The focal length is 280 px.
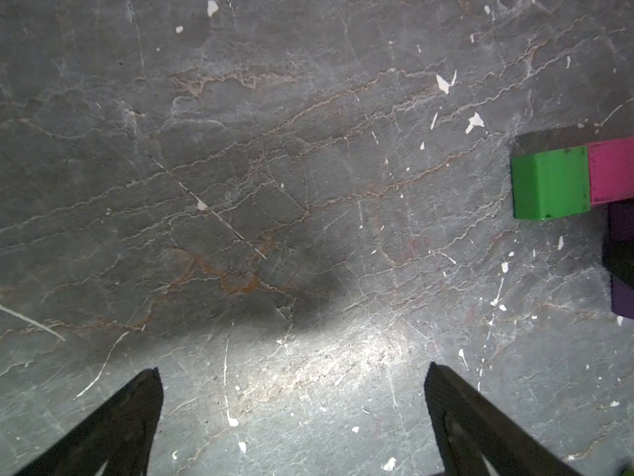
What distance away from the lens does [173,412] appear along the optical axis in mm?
121

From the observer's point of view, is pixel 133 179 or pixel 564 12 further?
pixel 564 12

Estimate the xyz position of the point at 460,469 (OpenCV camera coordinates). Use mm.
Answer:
(41, 62, 85)

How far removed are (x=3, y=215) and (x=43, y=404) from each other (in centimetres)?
7.5

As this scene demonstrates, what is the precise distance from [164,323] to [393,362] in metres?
0.112

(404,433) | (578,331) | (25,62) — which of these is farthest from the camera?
(578,331)

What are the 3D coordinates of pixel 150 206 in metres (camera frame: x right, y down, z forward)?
(-0.071, -0.013, 0.113)

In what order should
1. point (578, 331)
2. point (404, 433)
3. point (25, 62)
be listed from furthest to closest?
point (578, 331) → point (404, 433) → point (25, 62)

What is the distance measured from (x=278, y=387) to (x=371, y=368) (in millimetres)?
47

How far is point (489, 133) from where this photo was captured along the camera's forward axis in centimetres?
14.9

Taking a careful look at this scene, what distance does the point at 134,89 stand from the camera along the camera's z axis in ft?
0.353

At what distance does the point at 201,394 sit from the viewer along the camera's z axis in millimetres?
124

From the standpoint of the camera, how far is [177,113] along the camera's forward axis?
11.2 centimetres

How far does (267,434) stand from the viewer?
0.434ft

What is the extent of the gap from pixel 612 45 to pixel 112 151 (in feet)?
0.855

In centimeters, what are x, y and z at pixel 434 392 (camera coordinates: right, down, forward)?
(3.9, 4.8, 9.8)

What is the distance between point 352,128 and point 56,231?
134 millimetres

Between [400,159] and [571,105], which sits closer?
[400,159]

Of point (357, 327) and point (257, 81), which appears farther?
point (357, 327)

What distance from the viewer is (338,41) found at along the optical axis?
12.7cm

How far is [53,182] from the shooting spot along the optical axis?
10.3 centimetres

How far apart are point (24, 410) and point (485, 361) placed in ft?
0.714

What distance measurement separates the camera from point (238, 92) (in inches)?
4.63
